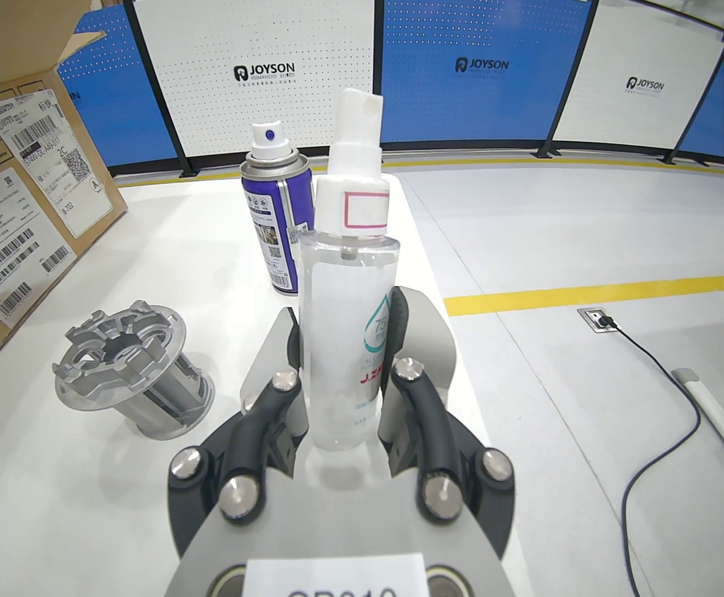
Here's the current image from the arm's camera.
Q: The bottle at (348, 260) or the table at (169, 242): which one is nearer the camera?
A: The closer one is the bottle.
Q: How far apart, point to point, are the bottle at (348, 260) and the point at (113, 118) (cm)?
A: roughly 283.2 cm
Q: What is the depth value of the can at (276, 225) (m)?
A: 0.177 m, roughly.
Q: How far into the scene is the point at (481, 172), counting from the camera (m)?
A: Close to 1.859 m.
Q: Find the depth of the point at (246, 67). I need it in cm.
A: Somewhere near 176.4 cm.
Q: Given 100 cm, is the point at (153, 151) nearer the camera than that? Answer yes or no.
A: no
